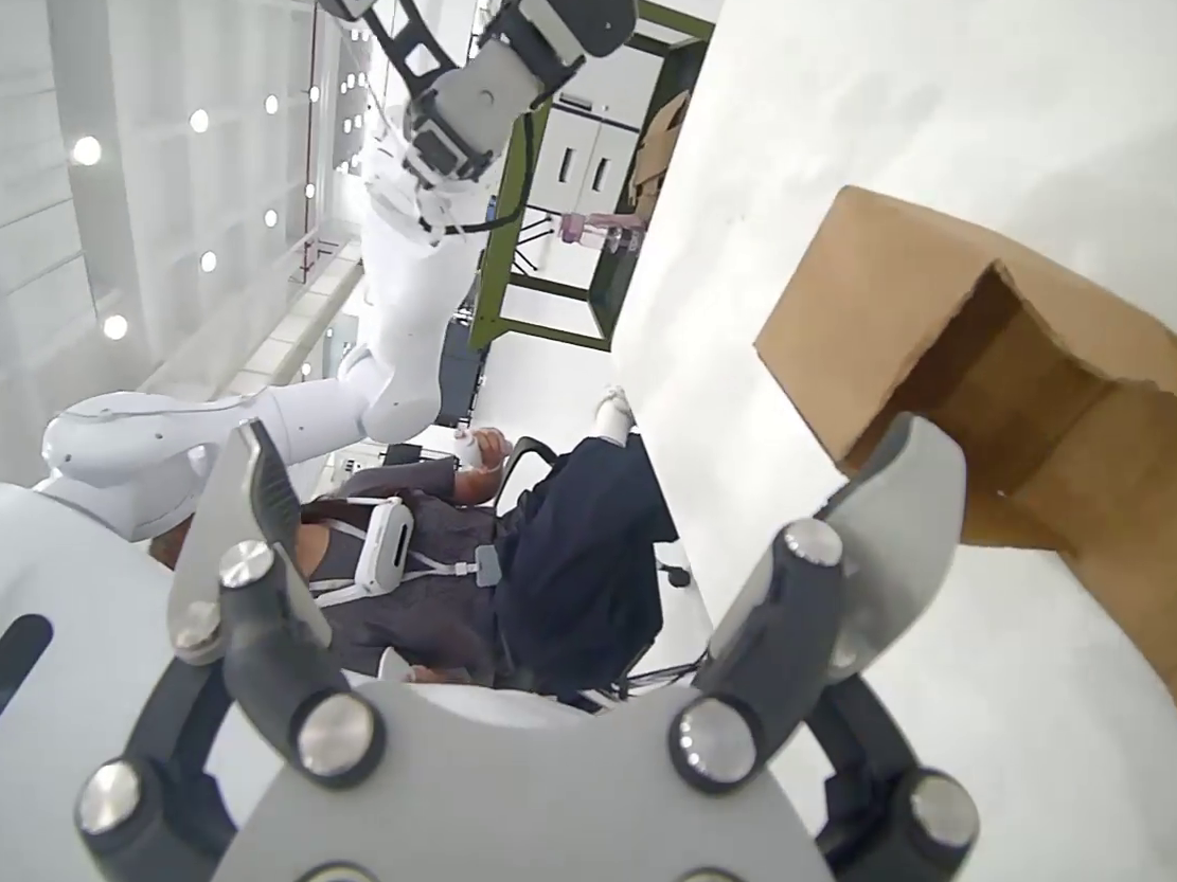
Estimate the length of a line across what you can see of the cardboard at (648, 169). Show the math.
Real size: about 22.2 cm
Edges: (635, 209), (672, 100)
Apparent size = sqrt((672 - 635)^2 + (209 - 100)^2) = 115 px
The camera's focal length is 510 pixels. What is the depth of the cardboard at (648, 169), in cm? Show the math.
Depth = focal length * real size / apparent size = 510 * 22.2 / 115 = 98.5 cm
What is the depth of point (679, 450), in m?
0.486
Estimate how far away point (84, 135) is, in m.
3.818
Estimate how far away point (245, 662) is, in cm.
6.5
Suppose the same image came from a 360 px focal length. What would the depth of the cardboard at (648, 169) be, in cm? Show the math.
Depth = focal length * real size / apparent size = 360 * 22.2 / 115 = 69.5 cm
